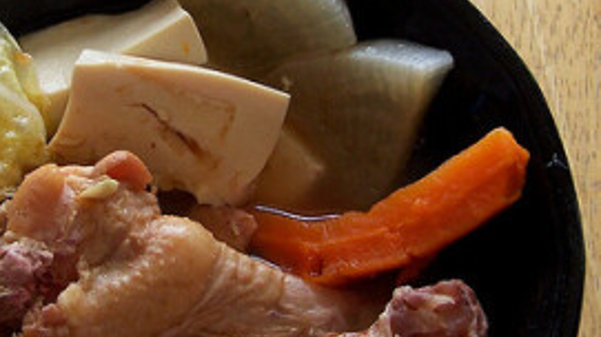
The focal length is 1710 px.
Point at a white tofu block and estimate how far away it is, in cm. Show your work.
Position in the image: (171, 123)
Edges: (69, 100), (273, 145)
Apparent size = √((273 - 69)² + (145 - 100)²) = 209 px
Actual size ≈ 4.3 cm
Depth = focal length · actual size / apparent size = 1710 · 4.3 / 209 = 35.2 cm
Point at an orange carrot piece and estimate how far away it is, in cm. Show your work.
Position in the image: (400, 218)
Edges: (265, 258), (526, 169)
Apparent size = √((526 - 265)² + (258 - 169)²) = 276 px
Actual size ≈ 5.6 cm
Depth = focal length · actual size / apparent size = 1710 · 5.6 / 276 = 34.7 cm
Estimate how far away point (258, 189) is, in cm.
36.9
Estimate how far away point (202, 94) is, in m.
0.35
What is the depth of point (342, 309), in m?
0.35
